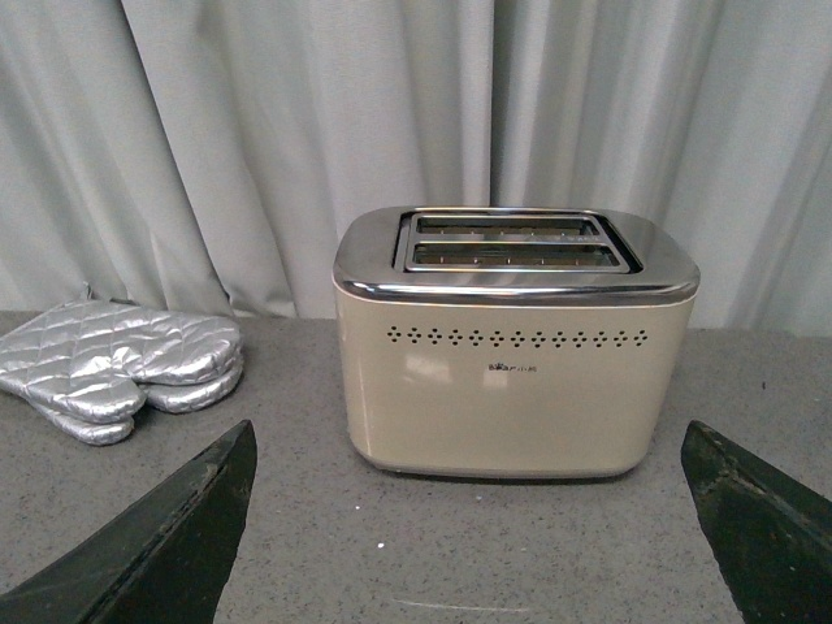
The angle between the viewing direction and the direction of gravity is 59°.
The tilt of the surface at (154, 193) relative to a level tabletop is 86°.
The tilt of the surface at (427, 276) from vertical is 86°.
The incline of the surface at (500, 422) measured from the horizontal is 90°.
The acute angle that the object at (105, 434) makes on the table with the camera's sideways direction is 8°.
